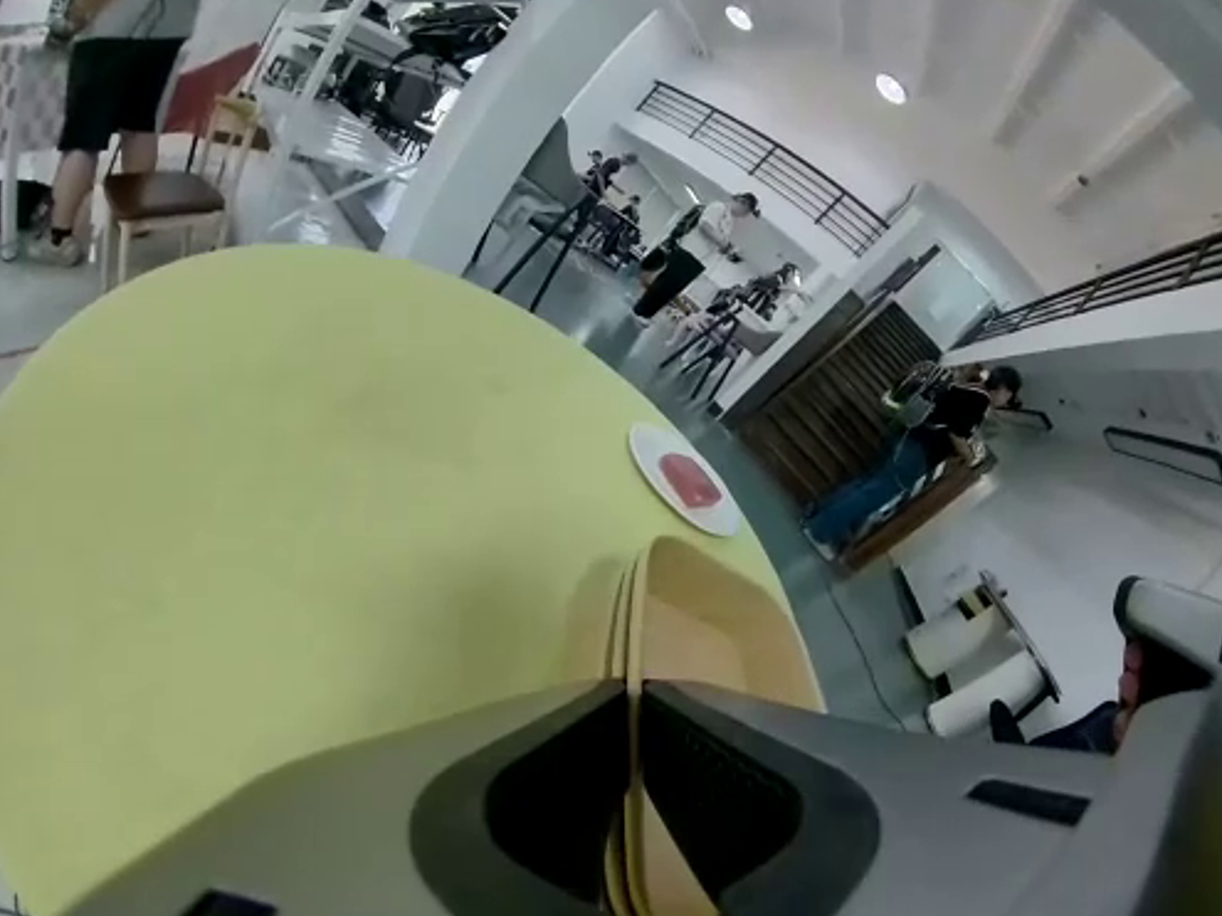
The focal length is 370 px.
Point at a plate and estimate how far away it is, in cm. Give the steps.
Location: (652, 445)
Edge pixels: (632, 426), (733, 534)
Size in pixels = sqrt((733 - 632)**2 + (534 - 426)**2) = 148 px
Physical size ~ 15.1 cm
Distance from the camera = focal length * physical size / size in pixels = 370 * 15.1 / 148 = 37.8 cm
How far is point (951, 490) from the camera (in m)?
2.090
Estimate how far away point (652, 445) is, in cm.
37.4
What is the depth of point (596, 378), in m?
0.418
